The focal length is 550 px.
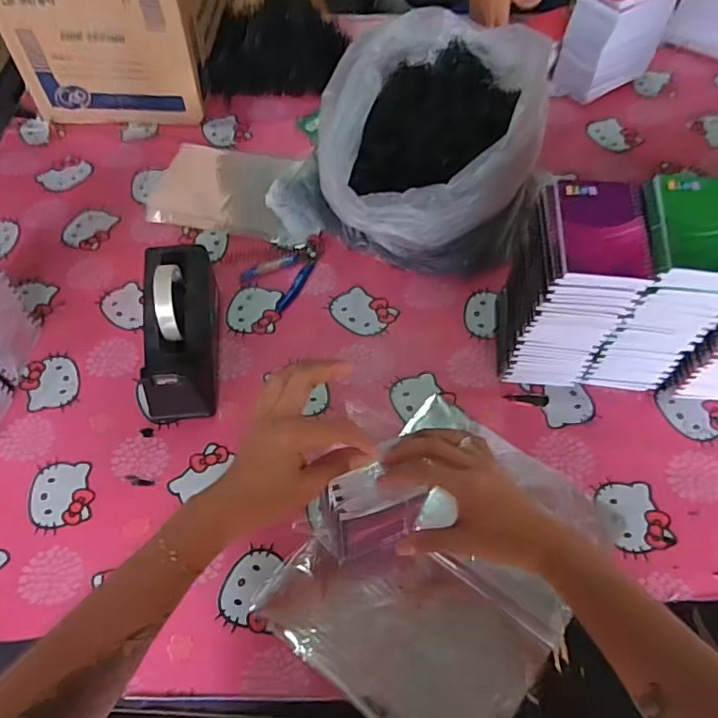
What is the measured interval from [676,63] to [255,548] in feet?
3.707

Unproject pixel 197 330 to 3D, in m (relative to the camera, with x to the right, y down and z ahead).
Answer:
(-0.195, -0.033, 0.651)

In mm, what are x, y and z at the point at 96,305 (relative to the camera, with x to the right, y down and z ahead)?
(-369, -73, 755)

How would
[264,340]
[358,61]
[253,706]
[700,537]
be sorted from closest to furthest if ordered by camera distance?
[253,706]
[700,537]
[264,340]
[358,61]

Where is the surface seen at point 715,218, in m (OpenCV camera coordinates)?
(0.349, -0.134, 0.584)

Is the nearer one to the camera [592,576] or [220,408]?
[592,576]

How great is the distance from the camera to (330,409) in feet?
2.212

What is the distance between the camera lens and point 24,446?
2.074ft

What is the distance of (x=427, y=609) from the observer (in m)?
0.535

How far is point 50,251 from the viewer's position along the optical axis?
0.823m

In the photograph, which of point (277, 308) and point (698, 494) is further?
point (277, 308)

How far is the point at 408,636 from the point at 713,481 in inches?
15.37

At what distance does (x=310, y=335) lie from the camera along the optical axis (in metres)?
0.737

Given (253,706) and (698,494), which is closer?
(253,706)

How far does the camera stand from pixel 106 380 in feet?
2.244

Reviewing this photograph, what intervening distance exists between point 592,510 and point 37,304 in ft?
2.503

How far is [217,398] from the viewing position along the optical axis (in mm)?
668

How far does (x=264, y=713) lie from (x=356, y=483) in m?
0.249

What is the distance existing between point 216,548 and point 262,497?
2.01 inches

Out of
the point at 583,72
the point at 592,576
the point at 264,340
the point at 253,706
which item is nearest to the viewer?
the point at 592,576

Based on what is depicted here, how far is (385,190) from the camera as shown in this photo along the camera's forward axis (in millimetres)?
734

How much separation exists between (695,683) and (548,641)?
194 millimetres

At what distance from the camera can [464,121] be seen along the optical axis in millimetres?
727
